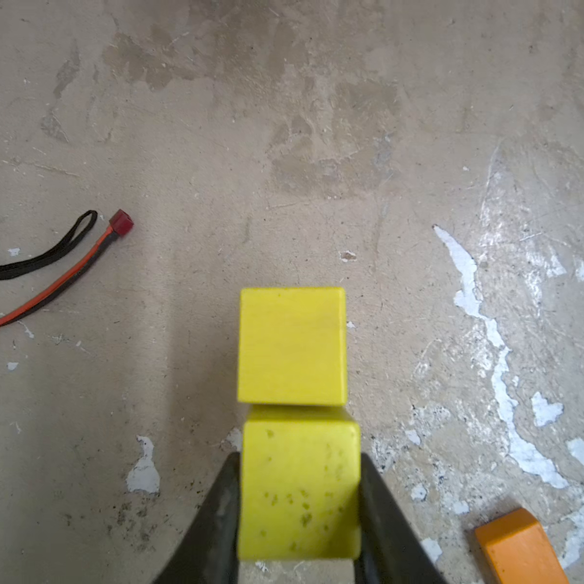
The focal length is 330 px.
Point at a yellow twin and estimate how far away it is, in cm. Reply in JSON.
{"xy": [291, 346], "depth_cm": 8.9}
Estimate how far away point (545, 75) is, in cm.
19.6
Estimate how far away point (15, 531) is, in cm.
19.9
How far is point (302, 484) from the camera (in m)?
0.08
